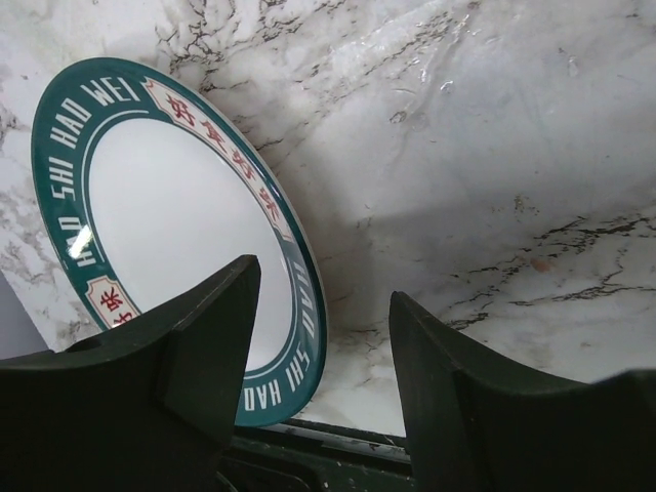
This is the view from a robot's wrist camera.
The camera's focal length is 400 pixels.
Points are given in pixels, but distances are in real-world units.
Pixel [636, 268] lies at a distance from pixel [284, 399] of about 15.9 centimeters.
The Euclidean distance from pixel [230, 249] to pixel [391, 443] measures 13.6 centimeters.
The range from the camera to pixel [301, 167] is 16.4 centimeters.
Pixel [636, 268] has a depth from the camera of 11.9 centimeters.
